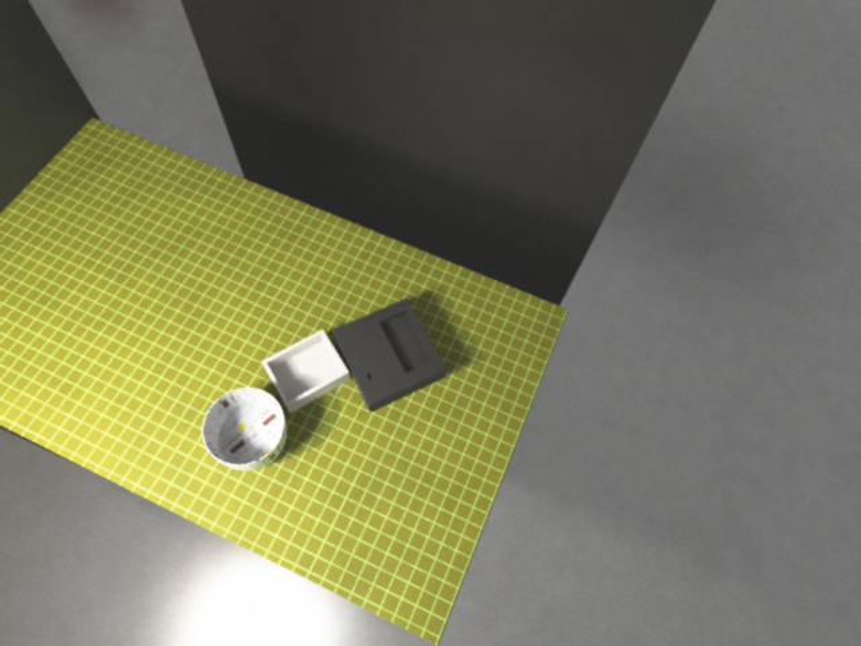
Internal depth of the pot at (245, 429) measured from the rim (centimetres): 5 cm
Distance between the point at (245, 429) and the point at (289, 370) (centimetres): 10 cm
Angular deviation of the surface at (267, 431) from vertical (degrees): 90°
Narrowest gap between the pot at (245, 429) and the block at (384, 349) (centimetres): 11 cm
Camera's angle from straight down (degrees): 26°
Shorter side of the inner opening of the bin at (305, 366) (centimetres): 7 cm
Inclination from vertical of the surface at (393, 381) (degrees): 90°
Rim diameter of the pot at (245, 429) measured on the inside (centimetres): 10 cm
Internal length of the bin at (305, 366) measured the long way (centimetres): 9 cm
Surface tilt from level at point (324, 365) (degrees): 0°
